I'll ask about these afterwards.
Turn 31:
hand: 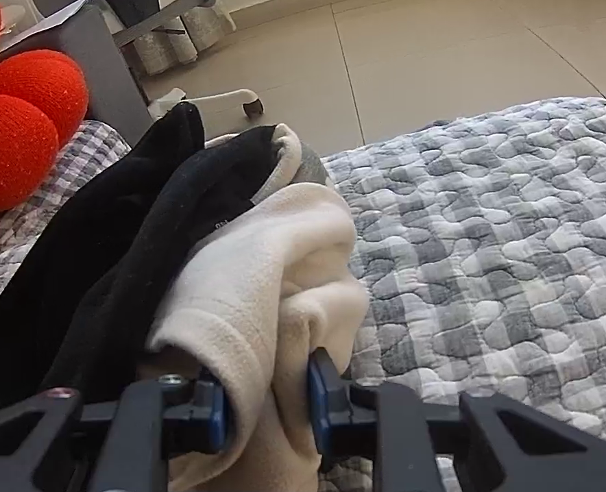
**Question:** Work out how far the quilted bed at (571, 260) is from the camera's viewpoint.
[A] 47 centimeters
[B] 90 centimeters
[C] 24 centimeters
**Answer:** C

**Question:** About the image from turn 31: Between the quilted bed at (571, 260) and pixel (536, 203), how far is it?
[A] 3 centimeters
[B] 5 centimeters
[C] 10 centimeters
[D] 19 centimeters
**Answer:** B

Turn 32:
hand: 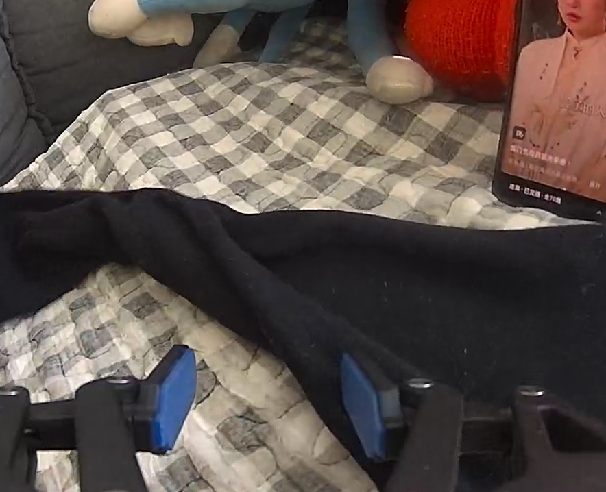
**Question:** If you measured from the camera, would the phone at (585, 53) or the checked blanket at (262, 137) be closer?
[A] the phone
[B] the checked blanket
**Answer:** A

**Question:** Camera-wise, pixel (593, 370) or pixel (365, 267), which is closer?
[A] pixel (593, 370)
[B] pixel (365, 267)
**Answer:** A

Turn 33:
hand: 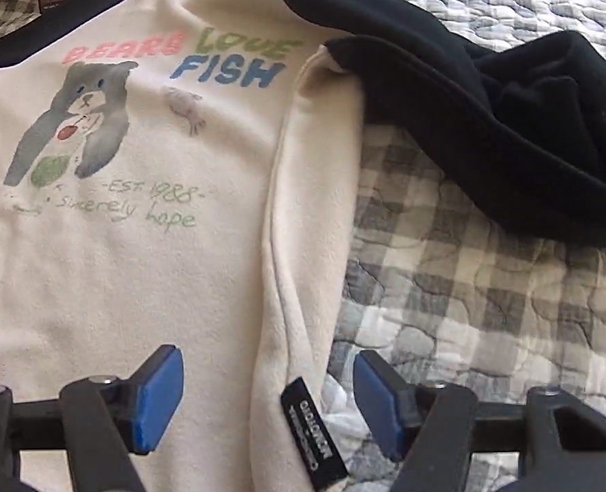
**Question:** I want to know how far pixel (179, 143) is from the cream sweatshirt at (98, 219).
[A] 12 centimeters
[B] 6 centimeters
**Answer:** B

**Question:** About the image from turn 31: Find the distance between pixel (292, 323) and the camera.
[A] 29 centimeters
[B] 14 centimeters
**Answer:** B

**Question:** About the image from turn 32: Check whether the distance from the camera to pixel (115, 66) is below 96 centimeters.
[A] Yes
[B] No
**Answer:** A

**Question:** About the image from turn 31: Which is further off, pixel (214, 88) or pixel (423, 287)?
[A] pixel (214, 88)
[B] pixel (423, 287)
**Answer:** A

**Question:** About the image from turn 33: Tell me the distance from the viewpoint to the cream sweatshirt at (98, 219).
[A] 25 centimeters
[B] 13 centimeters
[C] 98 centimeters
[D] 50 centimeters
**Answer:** A

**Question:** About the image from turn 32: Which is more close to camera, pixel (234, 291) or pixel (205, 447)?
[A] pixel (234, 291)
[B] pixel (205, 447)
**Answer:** B

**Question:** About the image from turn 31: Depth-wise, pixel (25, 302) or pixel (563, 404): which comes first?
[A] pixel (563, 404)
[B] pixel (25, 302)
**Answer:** A

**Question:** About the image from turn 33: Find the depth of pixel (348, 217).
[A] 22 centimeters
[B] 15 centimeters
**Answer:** A

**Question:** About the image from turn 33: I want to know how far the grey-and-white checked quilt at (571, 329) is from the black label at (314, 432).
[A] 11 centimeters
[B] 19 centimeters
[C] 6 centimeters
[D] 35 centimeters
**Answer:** A

